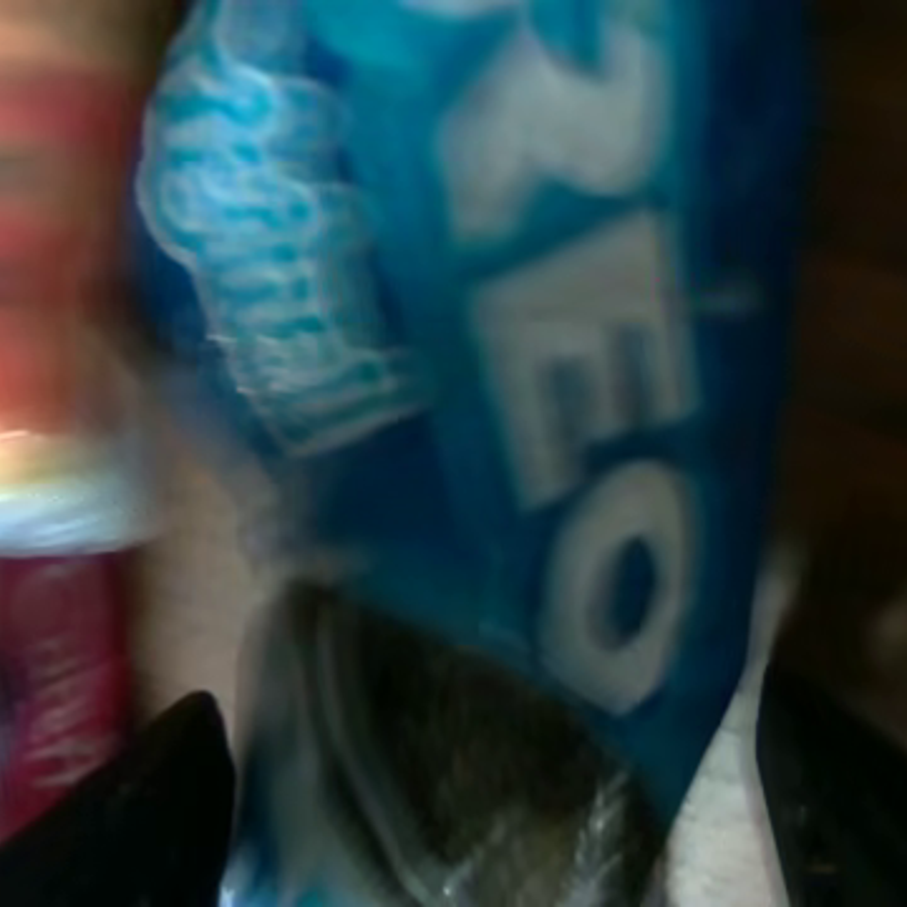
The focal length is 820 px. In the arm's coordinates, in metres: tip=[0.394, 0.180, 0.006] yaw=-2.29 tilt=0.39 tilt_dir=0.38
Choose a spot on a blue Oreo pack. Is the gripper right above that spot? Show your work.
Blue Oreo pack: pixel (469, 187)
Spot straight below the gripper: (469, 750)
Offset right in the image ≈ 0.005 m
Offset up in the image ≈ 0.061 m
Image right, in the arm's axes = (cos(yaw), sin(yaw)) = (cos(-2.29), sin(-2.29)) = (-0.659, -0.752)
Image up, in the arm's axes = (-sin(yaw), cos(yaw)) = (0.752, -0.659)
Move = offset right · image right + offset up · image up = 0.005 · (-0.659, -0.752) + 0.061 · (0.752, -0.659) = (0.043, -0.044) m
New position = tip + move = (0.394, 0.180) + (0.043, -0.044) = (0.437, 0.136) m
Length of the move = √(0.043² + (-0.044)²) = 0.062 m
Lined up (within 0.02 m)? 0.062 ≥ 0.02, so no
